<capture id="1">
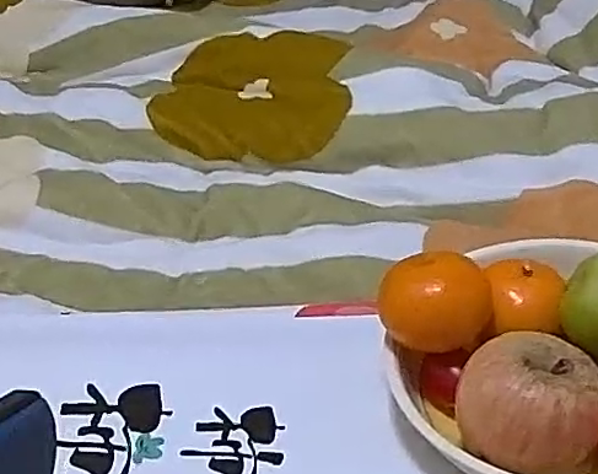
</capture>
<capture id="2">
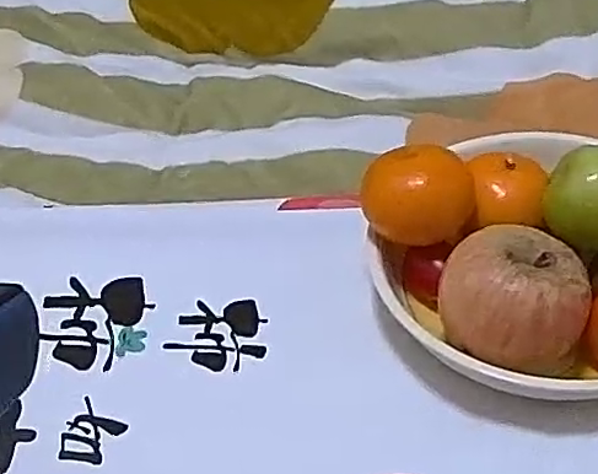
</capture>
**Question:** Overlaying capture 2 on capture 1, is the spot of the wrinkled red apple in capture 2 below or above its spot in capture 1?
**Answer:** above

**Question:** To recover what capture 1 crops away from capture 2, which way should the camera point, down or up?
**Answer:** down

